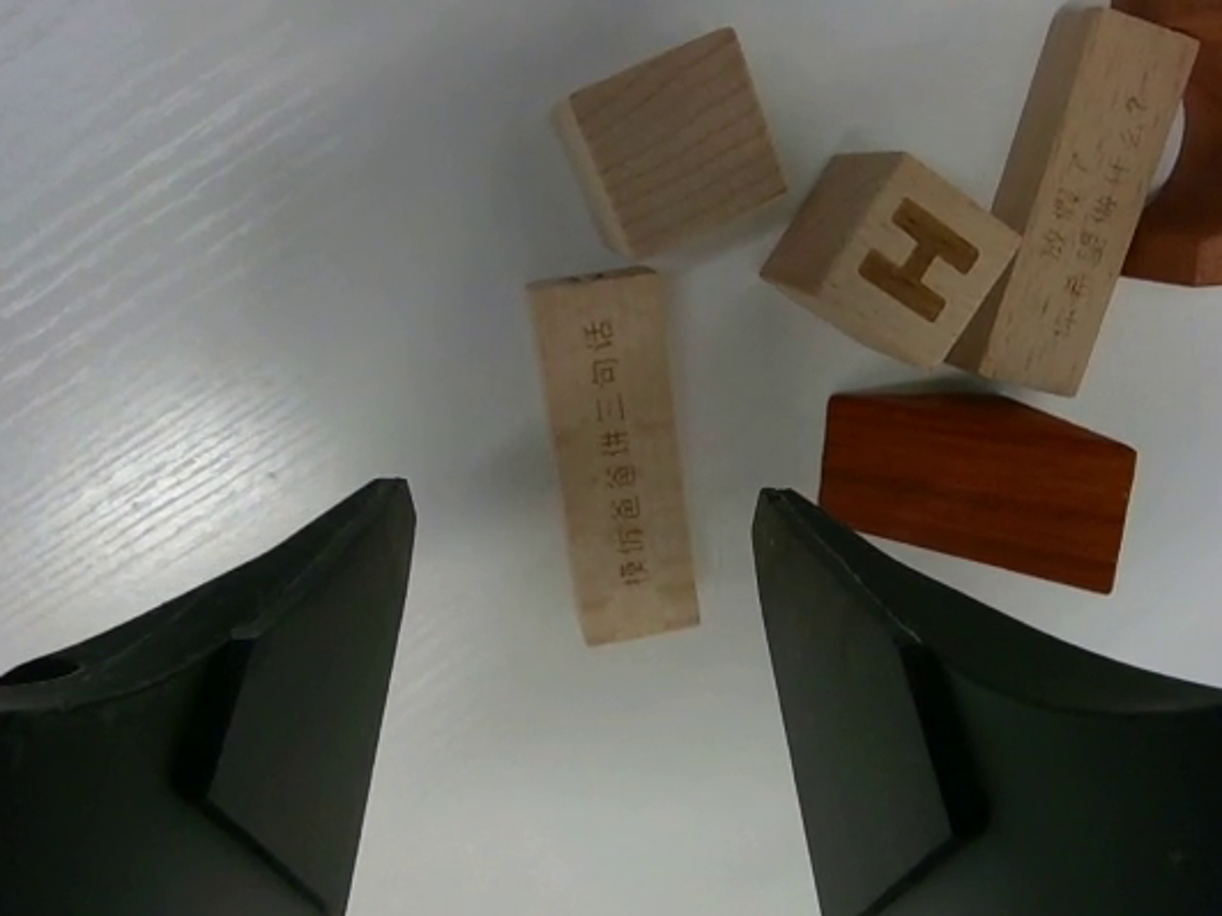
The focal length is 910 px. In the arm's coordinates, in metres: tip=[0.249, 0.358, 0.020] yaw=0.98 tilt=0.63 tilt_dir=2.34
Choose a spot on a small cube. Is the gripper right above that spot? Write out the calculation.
Small cube: pixel (887, 252)
Where the gripper would land: (552, 466)
Gap right in the image ≈ 0.058 m
Gap up in the image ≈ 0.041 m
Image right, in the arm's axes = (cos(yaw), sin(yaw)) = (cos(0.98), sin(0.98)) = (0.557, 0.830)
Image up, in the arm's axes = (-sin(yaw), cos(yaw)) = (-0.830, 0.557)
Move = gap right · image right + gap up · image up = 0.058 · (0.557, 0.830) + 0.041 · (-0.830, 0.557) = (-0.002, 0.071) m
New position = tip + move = (0.249, 0.358) + (-0.002, 0.071) = (0.247, 0.429) m
Length of the move = √((-0.002)² + 0.071²) = 0.071 m
Lined up (within 0.02 m)? 0.071 ≥ 0.02, so no
